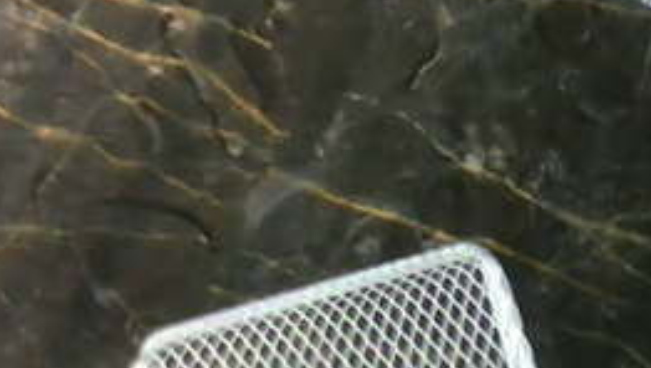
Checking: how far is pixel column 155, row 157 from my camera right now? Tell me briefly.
From the lens, pixel column 155, row 157 is about 35.8 centimetres away.
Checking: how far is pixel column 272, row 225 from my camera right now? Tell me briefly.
From the lens, pixel column 272, row 225 is about 35.8 centimetres away.
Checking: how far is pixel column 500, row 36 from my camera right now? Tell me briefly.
From the lens, pixel column 500, row 36 is about 35.5 centimetres away.
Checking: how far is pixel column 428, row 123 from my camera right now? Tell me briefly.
From the lens, pixel column 428, row 123 is about 35.7 centimetres away.
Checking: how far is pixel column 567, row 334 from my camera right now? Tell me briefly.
From the lens, pixel column 567, row 334 is about 35.9 centimetres away.
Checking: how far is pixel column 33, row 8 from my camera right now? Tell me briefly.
From the lens, pixel column 33, row 8 is about 35.6 centimetres away.
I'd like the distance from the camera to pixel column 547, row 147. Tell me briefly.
The distance from the camera to pixel column 547, row 147 is 35.7 centimetres.
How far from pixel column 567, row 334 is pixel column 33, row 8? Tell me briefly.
The Euclidean distance from pixel column 33, row 8 to pixel column 567, row 334 measures 19.5 centimetres.
